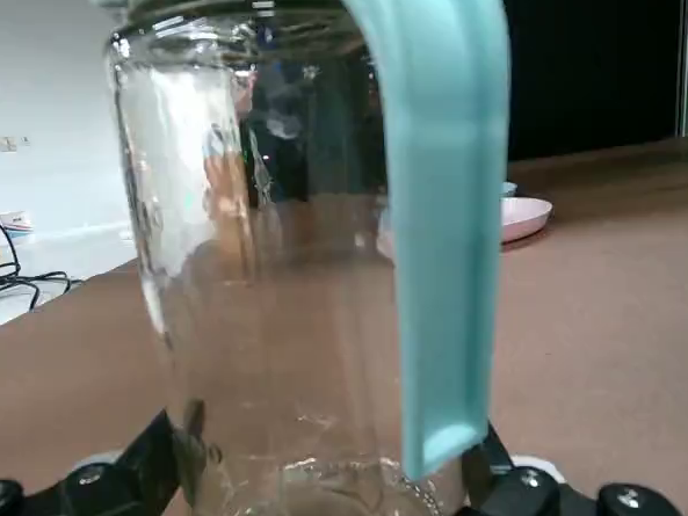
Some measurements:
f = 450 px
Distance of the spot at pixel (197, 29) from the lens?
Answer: Around 93 mm.
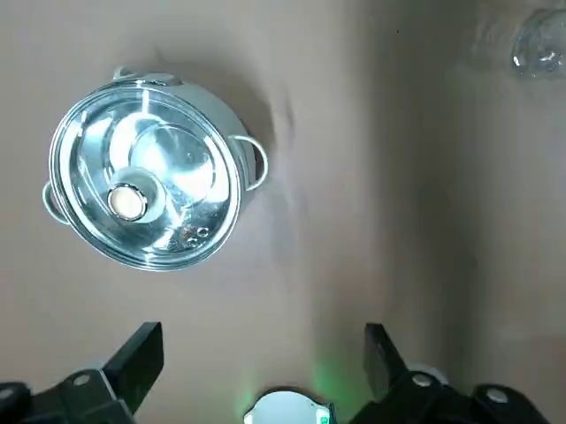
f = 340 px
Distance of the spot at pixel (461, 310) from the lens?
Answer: Around 633 mm.
